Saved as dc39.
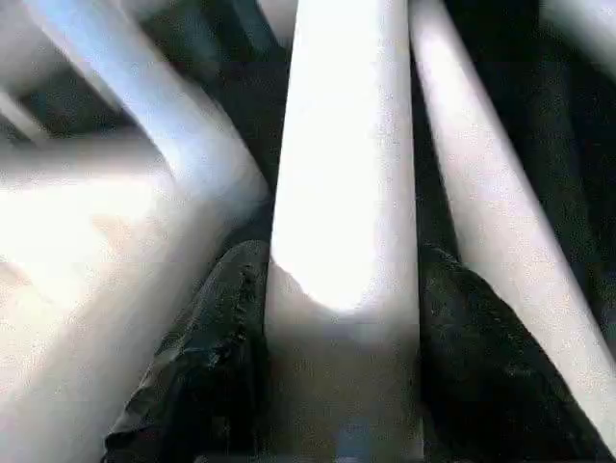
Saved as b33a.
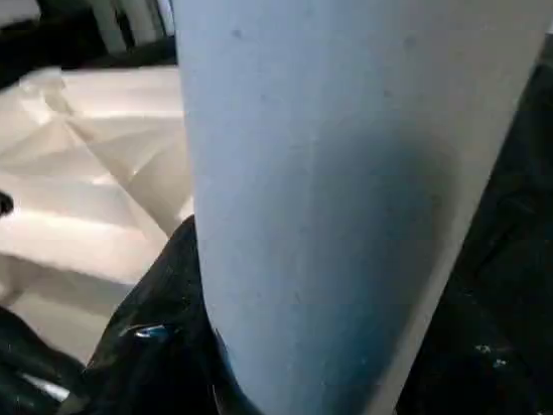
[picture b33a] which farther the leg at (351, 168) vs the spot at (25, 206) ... The spot at (25, 206).
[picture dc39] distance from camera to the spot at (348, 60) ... 4.5 inches.
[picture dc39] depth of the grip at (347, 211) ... 3.6 inches.
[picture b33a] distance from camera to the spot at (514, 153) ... 11.7 inches.
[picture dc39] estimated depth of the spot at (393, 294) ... 3.3 inches.
